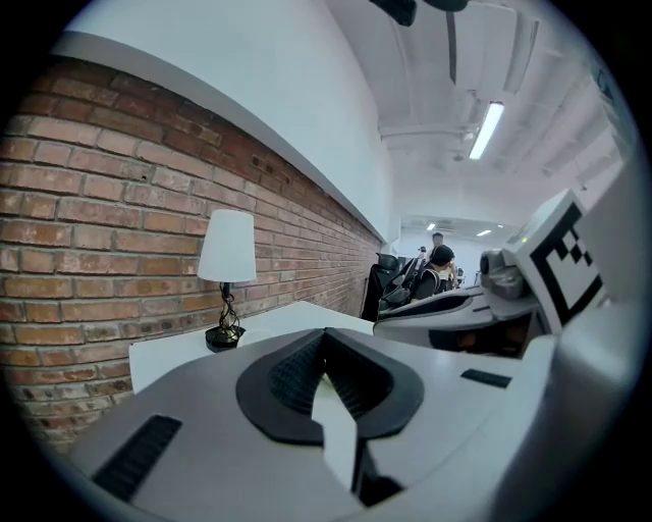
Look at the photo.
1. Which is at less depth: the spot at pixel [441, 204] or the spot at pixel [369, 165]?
The spot at pixel [369, 165].
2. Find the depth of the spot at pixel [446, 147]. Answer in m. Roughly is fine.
2.0 m.
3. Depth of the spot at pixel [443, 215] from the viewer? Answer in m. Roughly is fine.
2.8 m.
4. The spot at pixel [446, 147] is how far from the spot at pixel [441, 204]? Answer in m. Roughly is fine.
1.3 m.
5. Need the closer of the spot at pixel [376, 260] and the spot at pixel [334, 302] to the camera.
The spot at pixel [334, 302].
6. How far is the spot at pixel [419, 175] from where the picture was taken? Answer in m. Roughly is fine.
3.0 m.
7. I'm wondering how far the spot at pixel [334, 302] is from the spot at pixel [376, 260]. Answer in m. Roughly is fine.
1.8 m.
